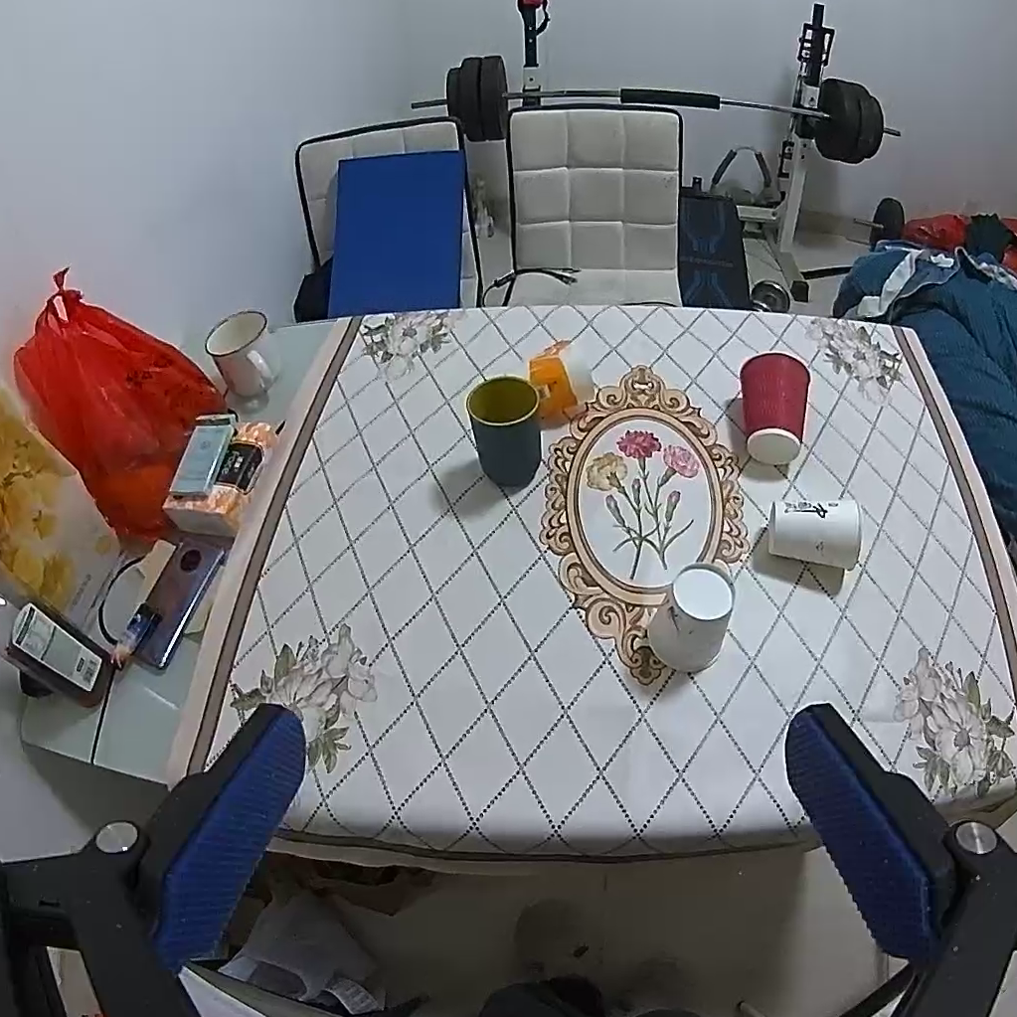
the dark green cup @ (504, 431) how wide
=> 6.8 cm
Determine the length of the dark green cup @ (504, 431).
=> 12.6 cm
closer one? the red paper cup @ (774, 407) / the white paper cup @ (693, 618)
=> the white paper cup
Tell me which of the red bag and the mug sits nearer to the lens.
=> the red bag
Which is at less depth: the orange cup @ (556, 380) or the diamond-pattern cloth?
=> the diamond-pattern cloth
Can you tell how far the dark green cup @ (504, 431) is from the camera?
=> 58.4 cm
